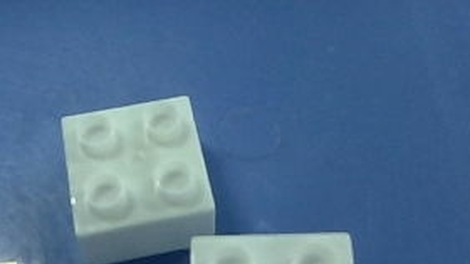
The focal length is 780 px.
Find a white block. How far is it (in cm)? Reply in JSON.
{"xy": [136, 167], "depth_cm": 18.4}
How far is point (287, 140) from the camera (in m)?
0.212
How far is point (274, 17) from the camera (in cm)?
23.6
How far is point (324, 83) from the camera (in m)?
0.223
